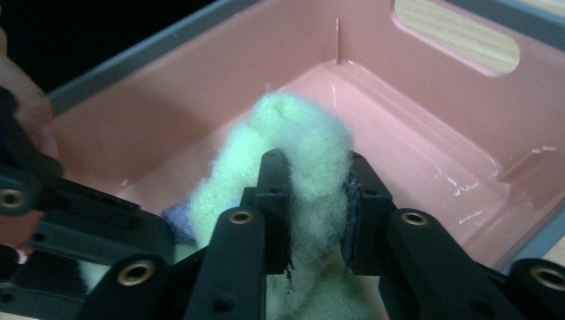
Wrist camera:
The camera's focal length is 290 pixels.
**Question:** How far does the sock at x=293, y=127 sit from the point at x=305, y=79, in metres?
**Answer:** About 0.173m

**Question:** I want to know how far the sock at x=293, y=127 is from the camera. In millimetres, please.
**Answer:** About 88mm

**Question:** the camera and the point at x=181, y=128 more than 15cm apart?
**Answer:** Yes

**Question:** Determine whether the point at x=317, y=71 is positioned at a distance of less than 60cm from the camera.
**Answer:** Yes

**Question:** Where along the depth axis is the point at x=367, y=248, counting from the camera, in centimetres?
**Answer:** About 7.8cm

